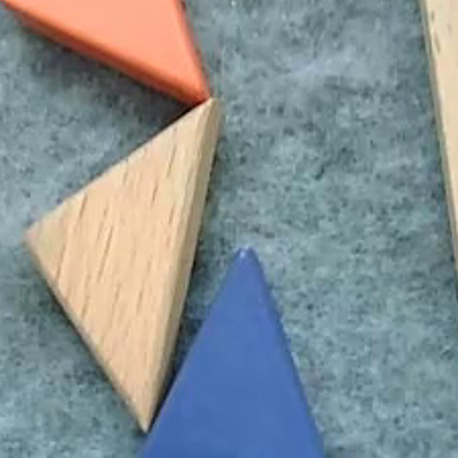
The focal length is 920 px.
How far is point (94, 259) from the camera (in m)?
0.132
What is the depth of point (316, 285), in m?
0.137
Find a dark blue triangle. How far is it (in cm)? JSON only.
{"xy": [235, 399], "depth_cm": 13.0}
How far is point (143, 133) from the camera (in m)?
0.141
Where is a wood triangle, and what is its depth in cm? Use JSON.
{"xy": [135, 257], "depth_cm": 13.1}
